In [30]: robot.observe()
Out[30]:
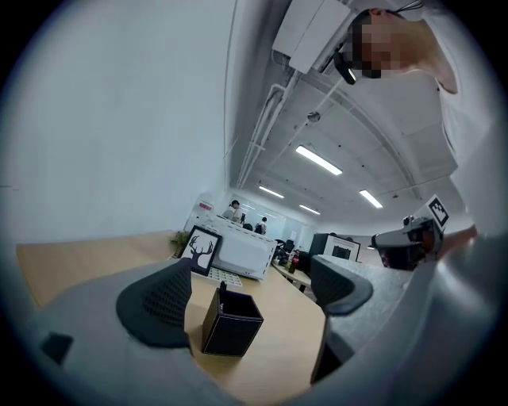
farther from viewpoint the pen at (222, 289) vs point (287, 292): Point (287, 292).
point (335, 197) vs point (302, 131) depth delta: 227.1 centimetres.
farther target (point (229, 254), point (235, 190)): Point (235, 190).
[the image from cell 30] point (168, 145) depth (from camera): 65.6 centimetres.
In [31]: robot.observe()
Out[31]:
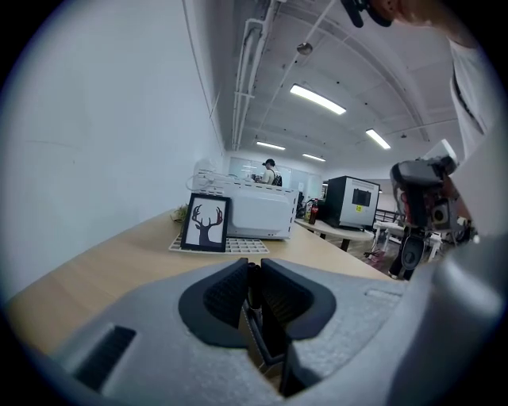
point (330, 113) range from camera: 282.9 centimetres.
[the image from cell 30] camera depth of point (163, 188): 81.8 centimetres.
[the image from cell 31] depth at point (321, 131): 403.8 centimetres.
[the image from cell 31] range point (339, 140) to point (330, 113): 195.0 centimetres.
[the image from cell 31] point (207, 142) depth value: 201.9 centimetres.
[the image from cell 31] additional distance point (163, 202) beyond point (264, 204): 40.5 centimetres.
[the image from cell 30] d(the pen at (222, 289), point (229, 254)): 35.8 centimetres.
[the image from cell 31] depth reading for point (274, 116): 371.1 centimetres.
